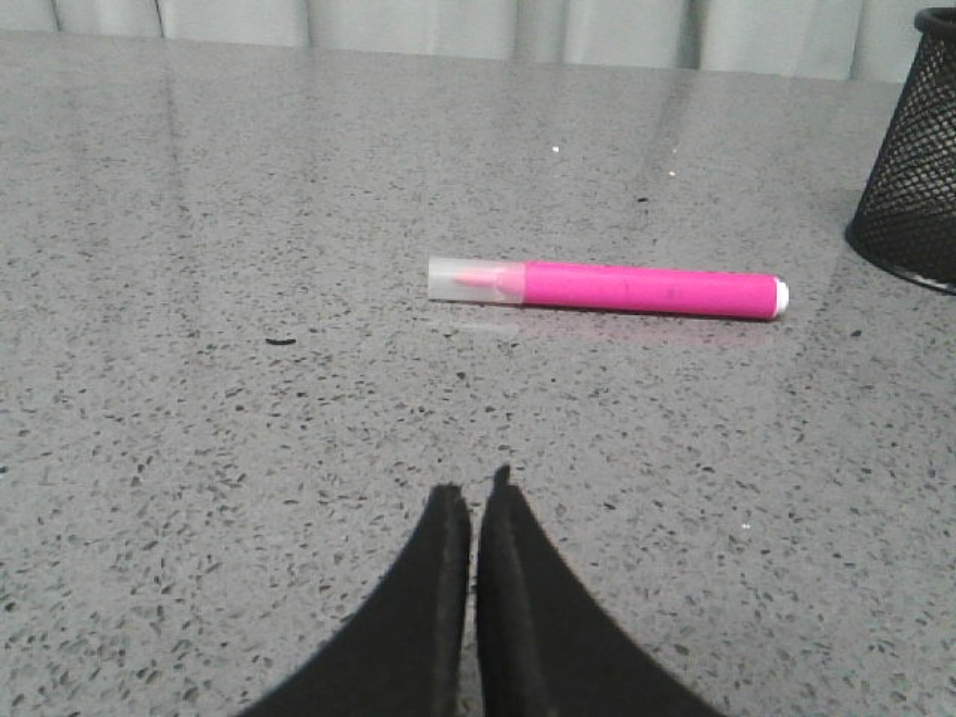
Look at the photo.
- I'd like to know the width of the pen seen at x=456, y=280.
- Roughly 1.5 cm.
- Length of the pen seen at x=456, y=280?
- Roughly 12.9 cm.
